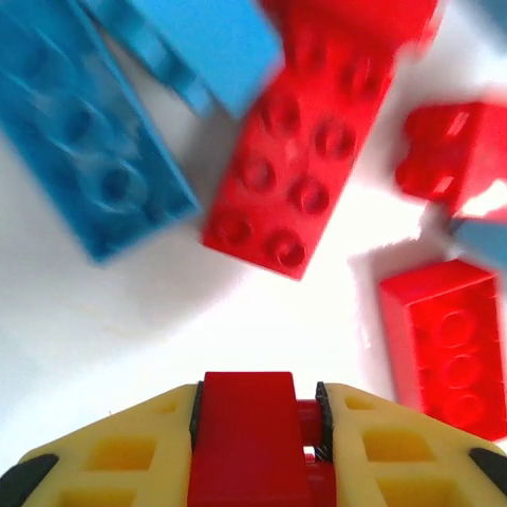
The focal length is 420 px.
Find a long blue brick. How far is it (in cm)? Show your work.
Position in the image: (67, 138)
Opposite edges: (19, 150), (129, 83)
Size in the image = sqrt((129 - 19)^2 + (150 - 83)^2) = 129 px
True size: about 3.2 cm
Depth = focal length * true size / size in the image = 420 * 3.2 / 129 = 10.4 cm
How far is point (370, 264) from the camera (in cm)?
14.4
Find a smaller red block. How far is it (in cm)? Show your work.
Position in the image: (462, 158)
Opposite edges: (455, 216), (478, 101)
Size in the image = sqrt((478 - 455)^2 + (216 - 101)^2) = 117 px
True size: about 2.9 cm
Depth = focal length * true size / size in the image = 420 * 2.9 / 117 = 10.4 cm
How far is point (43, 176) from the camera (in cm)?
10.1
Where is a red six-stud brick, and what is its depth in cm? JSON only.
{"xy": [451, 342], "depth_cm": 13.2}
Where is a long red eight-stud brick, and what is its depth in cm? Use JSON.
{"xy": [303, 158], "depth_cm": 11.0}
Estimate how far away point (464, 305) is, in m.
0.130
